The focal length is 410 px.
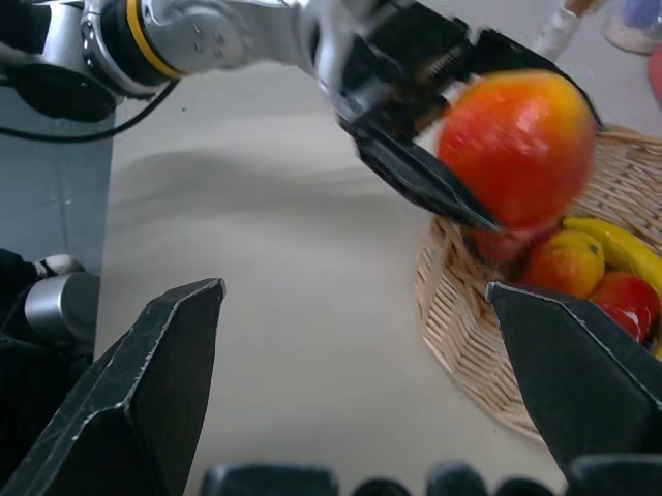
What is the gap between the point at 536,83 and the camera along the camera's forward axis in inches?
6.13

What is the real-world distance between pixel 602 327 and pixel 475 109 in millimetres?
113

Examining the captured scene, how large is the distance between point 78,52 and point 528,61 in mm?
271

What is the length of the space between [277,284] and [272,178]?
0.361ft

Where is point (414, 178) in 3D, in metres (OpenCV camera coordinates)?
(0.035, -0.028, 0.164)

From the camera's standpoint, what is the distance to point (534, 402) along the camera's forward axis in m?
0.084

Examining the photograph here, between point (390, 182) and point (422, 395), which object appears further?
point (422, 395)

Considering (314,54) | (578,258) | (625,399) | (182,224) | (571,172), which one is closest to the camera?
(625,399)

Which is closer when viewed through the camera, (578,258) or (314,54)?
(314,54)

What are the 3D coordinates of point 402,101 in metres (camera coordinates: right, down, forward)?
(0.034, -0.065, 0.181)

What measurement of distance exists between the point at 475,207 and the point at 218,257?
0.218 meters

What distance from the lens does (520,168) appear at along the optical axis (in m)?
0.152

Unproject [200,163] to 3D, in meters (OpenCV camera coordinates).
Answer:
(-0.117, -0.079, 0.378)

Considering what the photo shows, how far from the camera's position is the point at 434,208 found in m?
0.170

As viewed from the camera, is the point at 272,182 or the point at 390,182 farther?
the point at 272,182

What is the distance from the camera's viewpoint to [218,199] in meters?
0.354

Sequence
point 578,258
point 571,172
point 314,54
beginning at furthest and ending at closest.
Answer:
point 578,258, point 314,54, point 571,172

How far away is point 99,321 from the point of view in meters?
0.293

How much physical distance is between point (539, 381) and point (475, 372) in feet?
0.583

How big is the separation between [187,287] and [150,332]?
0.065 feet

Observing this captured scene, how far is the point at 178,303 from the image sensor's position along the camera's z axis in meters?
0.075

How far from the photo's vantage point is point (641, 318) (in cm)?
25.5

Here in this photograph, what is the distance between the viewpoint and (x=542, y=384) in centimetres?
8.2
